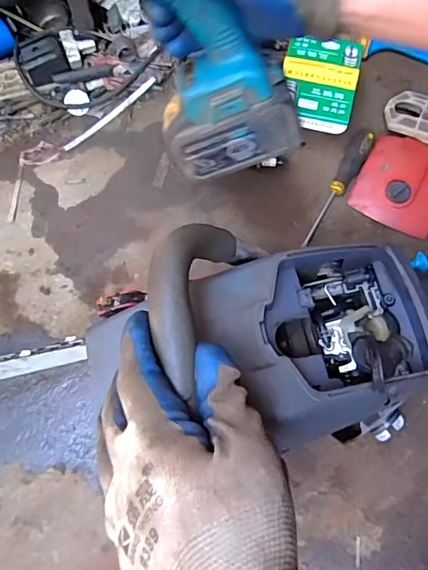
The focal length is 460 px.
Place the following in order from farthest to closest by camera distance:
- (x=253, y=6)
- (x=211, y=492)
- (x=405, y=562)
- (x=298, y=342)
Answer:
(x=405, y=562) > (x=298, y=342) > (x=253, y=6) > (x=211, y=492)

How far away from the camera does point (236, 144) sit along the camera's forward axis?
0.380 m

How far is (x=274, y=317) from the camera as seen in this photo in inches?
12.81

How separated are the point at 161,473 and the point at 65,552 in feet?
1.001

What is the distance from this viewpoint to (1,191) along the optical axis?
548 millimetres

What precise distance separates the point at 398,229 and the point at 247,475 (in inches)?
16.19

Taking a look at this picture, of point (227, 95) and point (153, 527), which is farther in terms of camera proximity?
point (227, 95)

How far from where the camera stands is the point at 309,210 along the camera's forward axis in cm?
54.0

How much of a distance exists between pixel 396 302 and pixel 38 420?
355 millimetres

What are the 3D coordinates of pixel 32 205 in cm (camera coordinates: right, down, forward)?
(-20.8, -9.5, 54.4)

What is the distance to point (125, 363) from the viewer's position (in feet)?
0.801

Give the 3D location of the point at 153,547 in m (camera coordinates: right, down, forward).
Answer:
(-0.024, 0.105, 0.204)

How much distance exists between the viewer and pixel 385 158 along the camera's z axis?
0.538 metres

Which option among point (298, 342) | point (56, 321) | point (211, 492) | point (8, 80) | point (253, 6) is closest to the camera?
point (211, 492)

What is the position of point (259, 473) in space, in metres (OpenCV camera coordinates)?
(0.020, 0.077, 0.201)

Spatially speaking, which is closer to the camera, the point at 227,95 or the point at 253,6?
the point at 253,6

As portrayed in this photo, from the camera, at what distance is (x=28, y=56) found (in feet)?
1.780

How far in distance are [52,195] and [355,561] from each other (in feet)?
1.585

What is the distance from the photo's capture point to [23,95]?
56.2 cm

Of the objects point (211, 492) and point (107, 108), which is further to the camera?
point (107, 108)

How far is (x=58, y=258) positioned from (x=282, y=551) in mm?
414

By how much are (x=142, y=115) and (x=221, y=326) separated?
371mm

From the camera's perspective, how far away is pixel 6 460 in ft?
1.538
